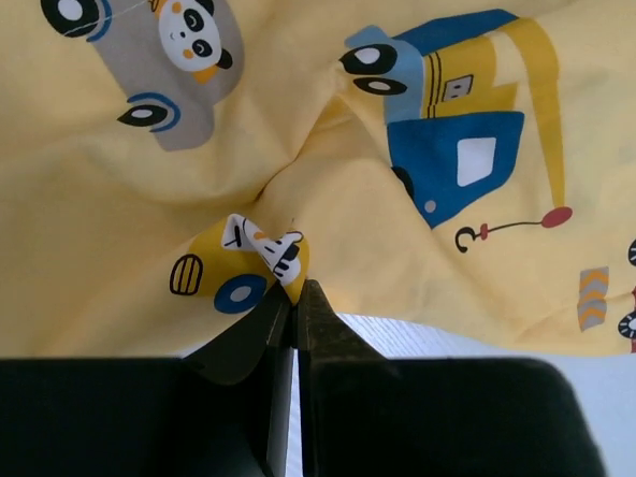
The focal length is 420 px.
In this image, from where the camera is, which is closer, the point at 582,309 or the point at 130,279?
the point at 130,279

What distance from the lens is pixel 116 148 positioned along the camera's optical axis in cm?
14.2

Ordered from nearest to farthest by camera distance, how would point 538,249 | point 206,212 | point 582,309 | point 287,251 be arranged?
point 287,251, point 206,212, point 538,249, point 582,309

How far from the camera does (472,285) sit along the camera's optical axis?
183 mm

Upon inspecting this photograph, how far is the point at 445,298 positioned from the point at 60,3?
0.171m

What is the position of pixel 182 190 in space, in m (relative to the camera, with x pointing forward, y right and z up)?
(0.149, -0.048, 0.017)

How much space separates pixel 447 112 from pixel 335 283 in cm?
7.2

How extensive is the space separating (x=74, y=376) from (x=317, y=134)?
0.404 feet

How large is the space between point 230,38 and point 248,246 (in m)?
0.067

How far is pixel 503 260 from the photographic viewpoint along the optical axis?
190 millimetres

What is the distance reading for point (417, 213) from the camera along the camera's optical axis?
0.160 metres

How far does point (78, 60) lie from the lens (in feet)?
0.447

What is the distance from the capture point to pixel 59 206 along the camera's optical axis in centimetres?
14.3

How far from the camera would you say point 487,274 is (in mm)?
188

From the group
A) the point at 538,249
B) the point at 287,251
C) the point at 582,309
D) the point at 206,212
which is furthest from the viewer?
the point at 582,309

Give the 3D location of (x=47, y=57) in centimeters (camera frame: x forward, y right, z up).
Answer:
(13.4, -8.8, 5.9)

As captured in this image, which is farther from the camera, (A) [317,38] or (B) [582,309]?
(B) [582,309]

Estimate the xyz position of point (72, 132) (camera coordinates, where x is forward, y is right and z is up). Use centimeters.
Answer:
(14.0, -8.3, 3.6)

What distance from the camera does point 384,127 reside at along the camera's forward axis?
14.8 cm

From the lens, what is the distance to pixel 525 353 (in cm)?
22.0

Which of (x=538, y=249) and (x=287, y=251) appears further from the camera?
(x=538, y=249)
